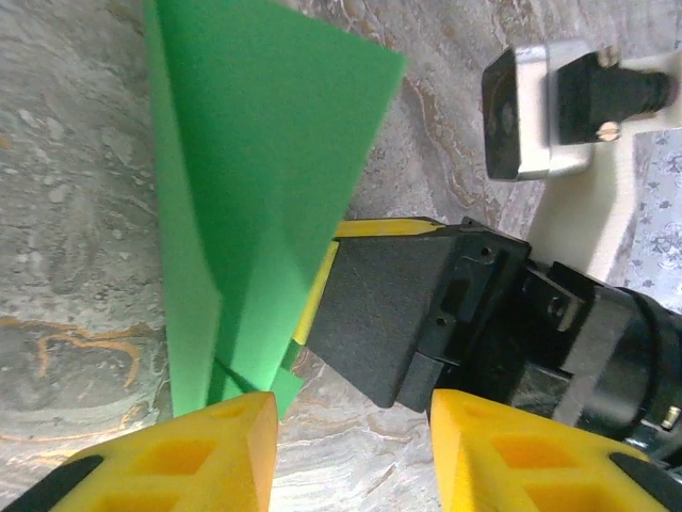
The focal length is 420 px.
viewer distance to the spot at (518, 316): 12.7 cm.
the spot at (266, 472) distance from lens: 8.4 cm.
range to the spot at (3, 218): 10.6 cm.
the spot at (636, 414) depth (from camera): 12.6 cm.
